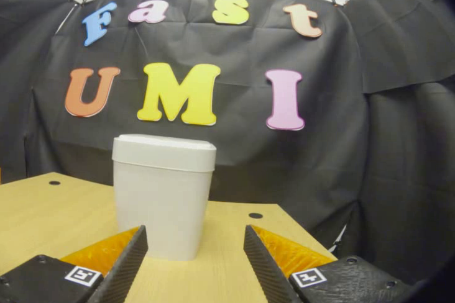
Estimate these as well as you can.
Along whichever side is longest, how long is the lid near column 155, row 151? (Unit: centimetres) Return JSON.

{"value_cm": 19.0}

I want to know how far the lid near column 155, row 151 is from the camera. (Unit: centimetres) Return JSON.

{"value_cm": 34.1}

